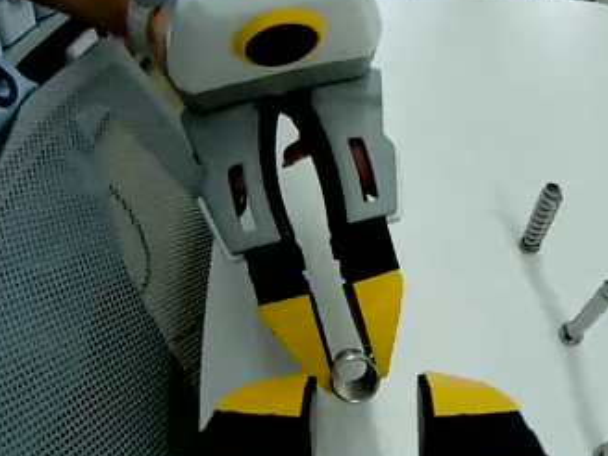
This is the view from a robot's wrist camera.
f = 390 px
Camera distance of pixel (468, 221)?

11 in

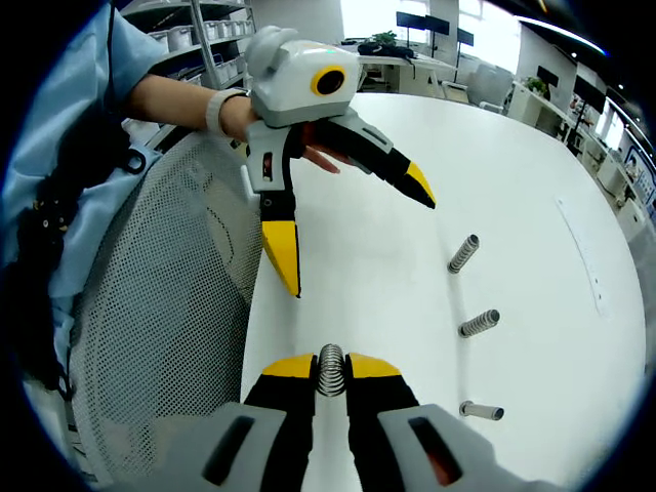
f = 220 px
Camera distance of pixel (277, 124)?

5 in

